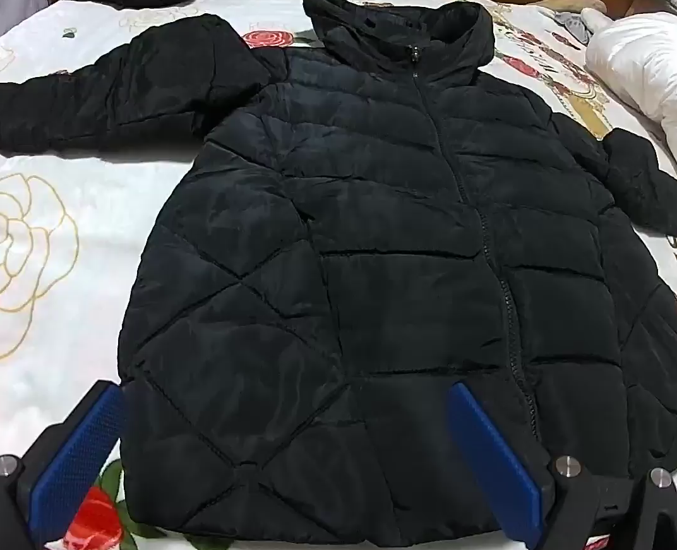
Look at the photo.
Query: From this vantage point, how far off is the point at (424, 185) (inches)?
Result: Approximately 11.1 inches
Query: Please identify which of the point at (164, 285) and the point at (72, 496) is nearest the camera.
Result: The point at (72, 496)
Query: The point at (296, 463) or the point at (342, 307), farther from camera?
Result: The point at (342, 307)
